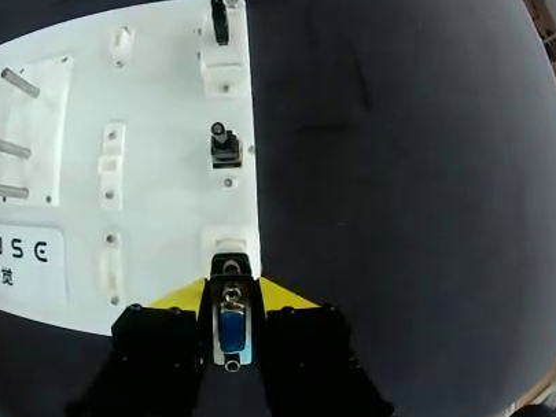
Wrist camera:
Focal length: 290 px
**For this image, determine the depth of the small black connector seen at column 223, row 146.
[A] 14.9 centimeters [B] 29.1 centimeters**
A

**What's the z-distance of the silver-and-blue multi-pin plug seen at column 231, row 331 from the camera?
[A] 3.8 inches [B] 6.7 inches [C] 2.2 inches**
A

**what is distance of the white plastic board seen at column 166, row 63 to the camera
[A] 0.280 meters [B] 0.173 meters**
B

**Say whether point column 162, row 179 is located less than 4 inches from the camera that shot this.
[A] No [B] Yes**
A

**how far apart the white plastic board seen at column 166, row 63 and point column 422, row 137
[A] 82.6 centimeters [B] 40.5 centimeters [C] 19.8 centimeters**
C

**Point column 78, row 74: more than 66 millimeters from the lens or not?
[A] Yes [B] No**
A

